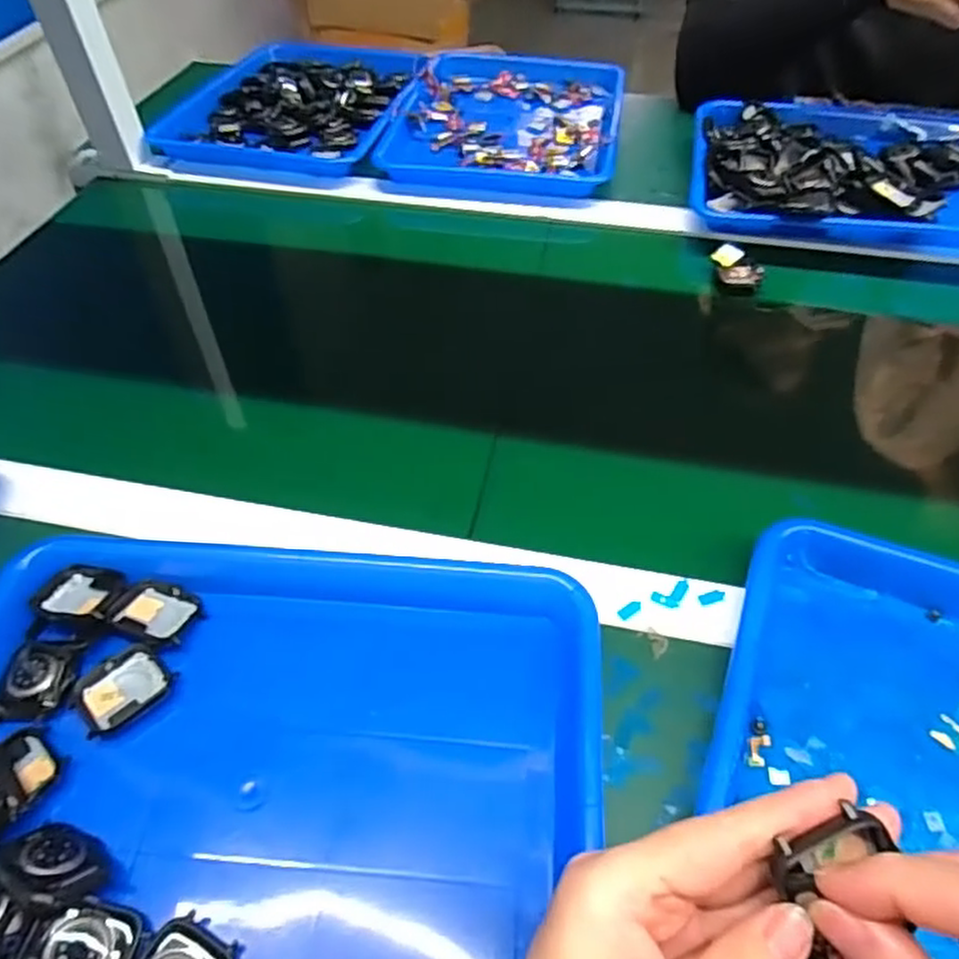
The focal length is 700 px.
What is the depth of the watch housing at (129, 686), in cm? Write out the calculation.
Edges: (84, 723), (164, 665)
Physical size ≈ 5.3 cm
Apparent size = sqrt((164 - 84)^2 + (723 - 665)^2) = 99 px
Distance from the camera = focal length * physical size / apparent size = 700 * 5.3 / 99 = 37.5 cm
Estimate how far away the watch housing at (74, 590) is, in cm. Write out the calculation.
Edges: (38, 592), (122, 592)
Physical size ≈ 4.8 cm
Apparent size = 122 - 38 = 84 px
Distance from the camera = focal length * physical size / apparent size = 700 * 4.8 / 84 = 40.0 cm
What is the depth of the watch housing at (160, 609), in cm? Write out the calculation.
Edges: (109, 612), (201, 612)
Physical size ≈ 5.3 cm
Apparent size = 201 - 109 = 92 px
Distance from the camera = focal length * physical size / apparent size = 700 * 5.3 / 92 = 40.3 cm
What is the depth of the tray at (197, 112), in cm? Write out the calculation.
Edges: (147, 146), (424, 57)
Physical size ≈ 34.3 cm
Apparent size = sqrt((424 - 147)^2 + (146 - 57)^2) = 291 px
Distance from the camera = focal length * physical size / apparent size = 700 * 34.3 / 291 = 82.5 cm
